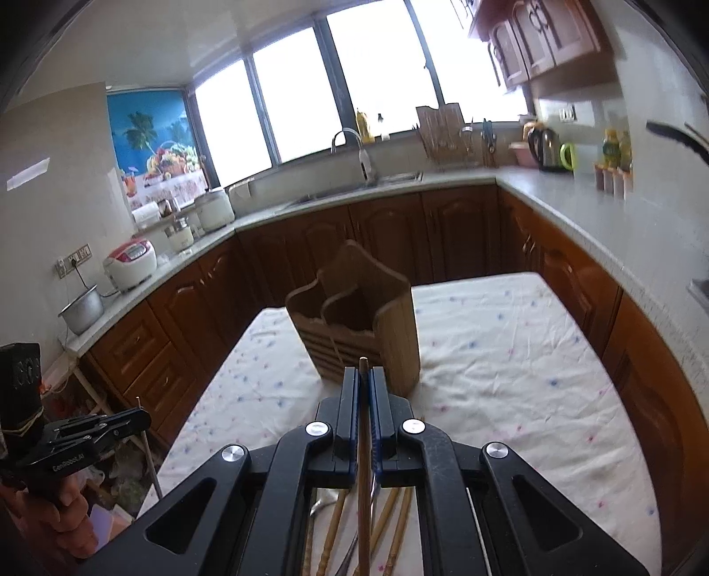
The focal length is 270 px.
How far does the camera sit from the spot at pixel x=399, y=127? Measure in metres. The spot at pixel x=399, y=127 sits about 1.588 metres away.
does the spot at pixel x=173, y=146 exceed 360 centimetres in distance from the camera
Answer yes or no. no
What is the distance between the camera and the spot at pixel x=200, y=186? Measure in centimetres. That's 194.9 centimetres.
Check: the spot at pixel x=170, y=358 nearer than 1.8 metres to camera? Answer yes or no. yes
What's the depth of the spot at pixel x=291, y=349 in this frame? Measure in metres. Somewhere near 0.480 metres.
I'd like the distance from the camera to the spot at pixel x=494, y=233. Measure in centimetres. Around 115.5 centimetres.
